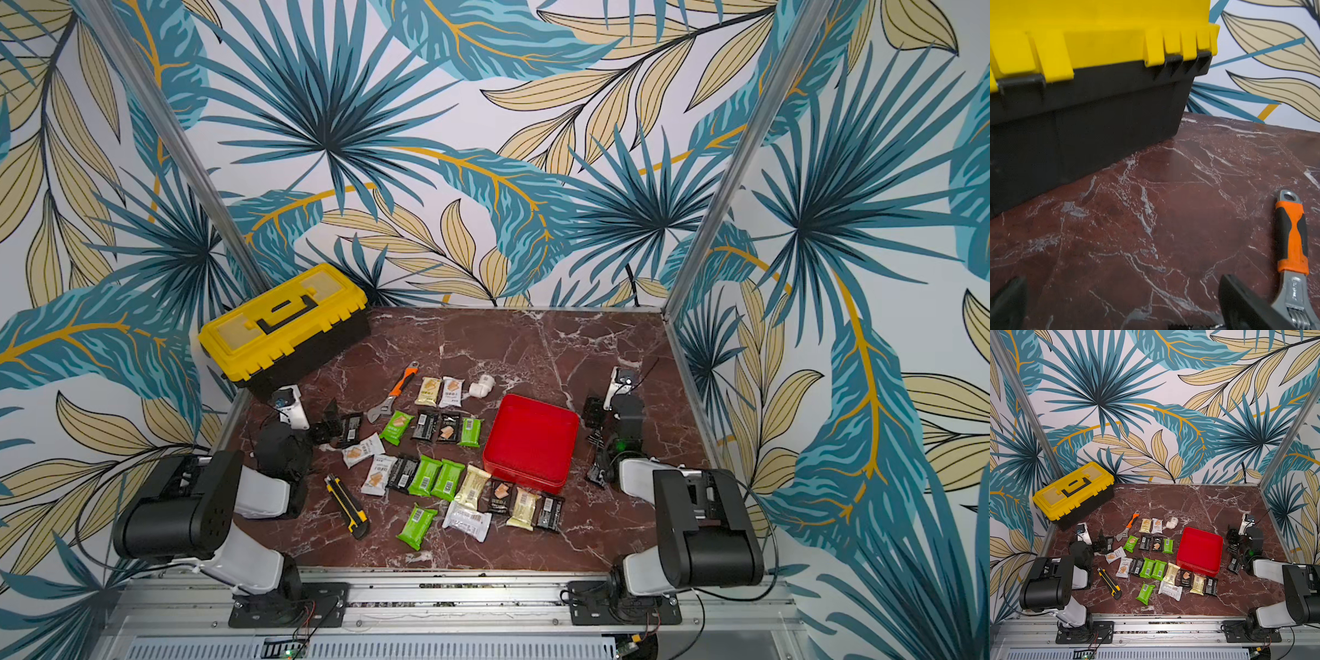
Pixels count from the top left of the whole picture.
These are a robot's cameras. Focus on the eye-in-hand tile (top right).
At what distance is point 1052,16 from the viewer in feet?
0.426

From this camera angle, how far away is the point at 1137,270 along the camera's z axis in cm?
18.1

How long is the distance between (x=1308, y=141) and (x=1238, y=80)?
0.561 feet

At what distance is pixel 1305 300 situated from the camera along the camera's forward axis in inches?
7.36

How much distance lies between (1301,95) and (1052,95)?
49.7 cm

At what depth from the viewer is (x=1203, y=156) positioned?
33.6 centimetres

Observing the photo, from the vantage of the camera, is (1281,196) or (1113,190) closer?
(1113,190)

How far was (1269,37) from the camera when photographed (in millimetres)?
404

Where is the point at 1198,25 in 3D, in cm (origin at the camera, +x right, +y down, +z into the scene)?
(4.6, -14.7, 24.1)

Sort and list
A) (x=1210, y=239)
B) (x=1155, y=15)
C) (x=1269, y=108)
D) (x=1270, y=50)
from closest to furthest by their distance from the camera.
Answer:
(x=1155, y=15), (x=1210, y=239), (x=1270, y=50), (x=1269, y=108)

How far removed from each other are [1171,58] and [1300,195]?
0.810 feet

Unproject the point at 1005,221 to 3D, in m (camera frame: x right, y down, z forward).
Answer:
(-0.154, 0.054, 0.183)

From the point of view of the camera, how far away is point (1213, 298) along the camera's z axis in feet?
0.588

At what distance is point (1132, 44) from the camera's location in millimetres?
181

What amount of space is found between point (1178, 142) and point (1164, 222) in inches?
6.41

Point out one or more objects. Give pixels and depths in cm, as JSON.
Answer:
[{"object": "wrench", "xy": [1292, 236], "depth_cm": 23.1}]

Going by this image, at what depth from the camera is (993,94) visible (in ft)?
0.377

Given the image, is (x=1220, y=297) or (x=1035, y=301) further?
(x=1035, y=301)
